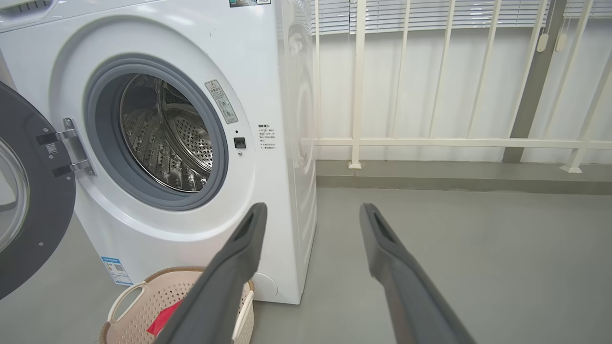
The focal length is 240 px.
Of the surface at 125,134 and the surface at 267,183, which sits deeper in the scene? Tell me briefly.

The surface at 125,134, I'd say.

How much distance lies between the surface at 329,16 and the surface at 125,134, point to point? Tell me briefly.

That's roughly 1156 mm.

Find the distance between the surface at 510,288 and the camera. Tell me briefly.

Maybe 669 mm.

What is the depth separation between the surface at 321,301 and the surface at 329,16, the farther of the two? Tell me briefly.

It's 547 mm deeper.

